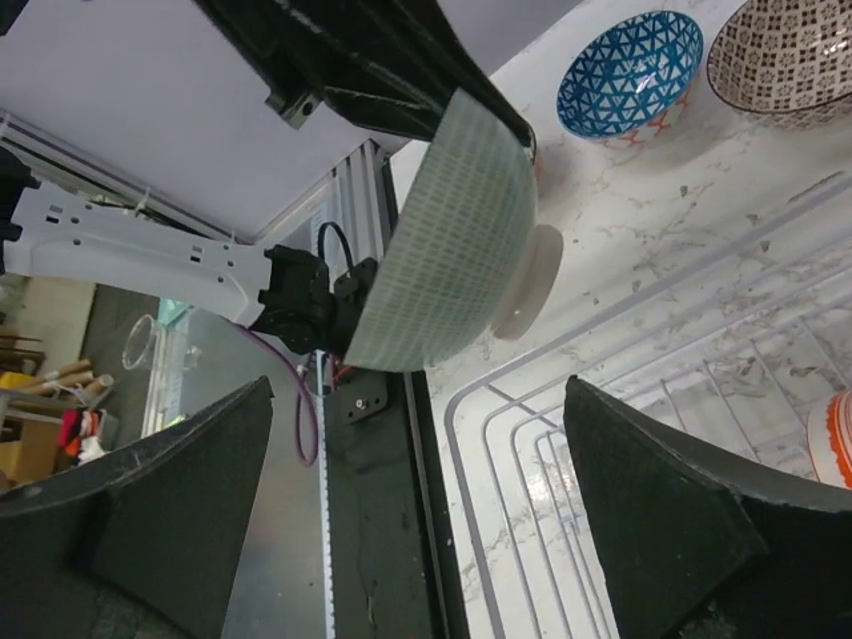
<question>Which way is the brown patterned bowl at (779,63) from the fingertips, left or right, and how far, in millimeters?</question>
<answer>right by 266 millimeters</answer>
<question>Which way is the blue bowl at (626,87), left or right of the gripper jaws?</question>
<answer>right</answer>
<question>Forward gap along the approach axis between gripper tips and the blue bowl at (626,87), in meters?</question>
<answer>approx. 0.375 meters</answer>
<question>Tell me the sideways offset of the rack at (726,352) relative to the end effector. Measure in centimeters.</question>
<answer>right by 20.9 centimeters</answer>
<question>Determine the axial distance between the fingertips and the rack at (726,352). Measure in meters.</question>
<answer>approx. 0.129 meters</answer>
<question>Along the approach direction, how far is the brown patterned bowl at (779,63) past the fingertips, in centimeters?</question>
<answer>approx. 30.7 centimeters</answer>
